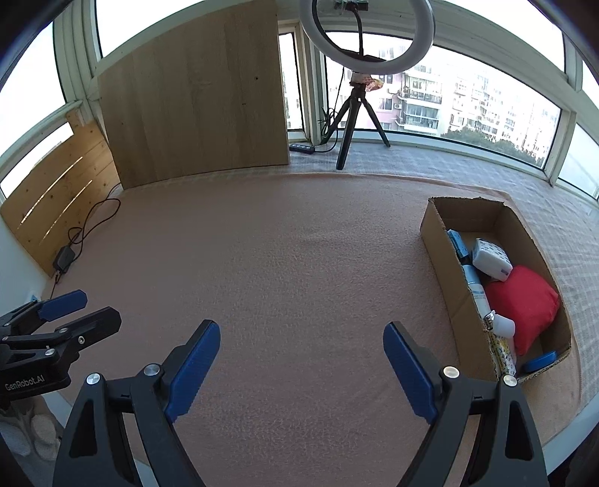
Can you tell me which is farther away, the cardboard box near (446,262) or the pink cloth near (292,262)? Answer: The pink cloth
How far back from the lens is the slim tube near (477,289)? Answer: 21.2 cm
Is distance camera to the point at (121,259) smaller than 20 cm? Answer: No
